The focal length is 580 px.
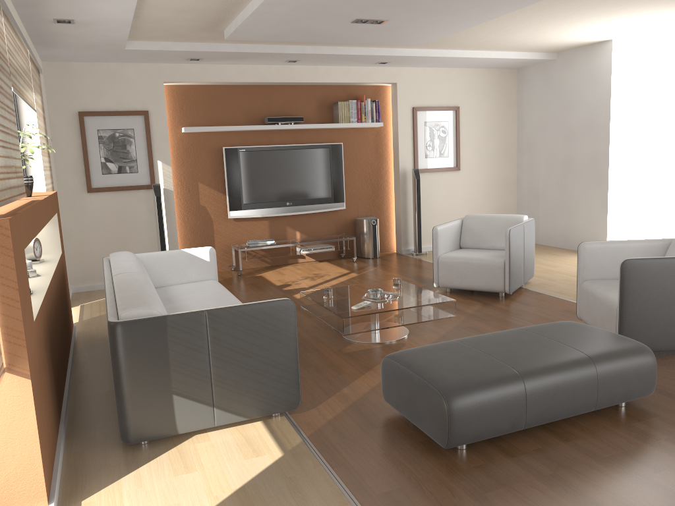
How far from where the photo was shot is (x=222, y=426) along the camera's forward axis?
3067 millimetres

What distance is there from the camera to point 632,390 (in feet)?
9.73

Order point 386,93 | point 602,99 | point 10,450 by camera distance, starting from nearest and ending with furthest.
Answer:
point 10,450 < point 602,99 < point 386,93

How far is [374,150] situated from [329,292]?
3.99 m

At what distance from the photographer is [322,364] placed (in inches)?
155

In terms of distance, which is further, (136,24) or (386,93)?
(386,93)

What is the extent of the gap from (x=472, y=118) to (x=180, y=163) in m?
4.08

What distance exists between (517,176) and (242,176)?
13.5 feet

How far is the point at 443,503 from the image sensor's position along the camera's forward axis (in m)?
2.30

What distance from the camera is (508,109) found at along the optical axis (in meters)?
8.49

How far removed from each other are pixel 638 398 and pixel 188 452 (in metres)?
2.38

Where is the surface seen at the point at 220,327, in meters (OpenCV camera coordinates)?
(-0.58, 0.37, 2.89)

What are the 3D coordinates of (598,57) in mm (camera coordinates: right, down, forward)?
(3175, -2374, 7101)

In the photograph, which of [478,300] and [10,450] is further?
[478,300]

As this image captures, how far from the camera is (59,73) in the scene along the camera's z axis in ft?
20.5

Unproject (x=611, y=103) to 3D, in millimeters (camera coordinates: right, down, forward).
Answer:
(3286, -1791, 7013)

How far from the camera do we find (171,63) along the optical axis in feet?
21.9

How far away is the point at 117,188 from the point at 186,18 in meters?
2.40

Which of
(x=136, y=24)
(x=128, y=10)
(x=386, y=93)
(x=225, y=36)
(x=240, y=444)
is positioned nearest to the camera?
(x=240, y=444)

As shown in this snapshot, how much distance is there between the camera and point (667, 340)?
12.2 ft

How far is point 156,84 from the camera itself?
664 centimetres

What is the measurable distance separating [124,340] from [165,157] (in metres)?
4.44
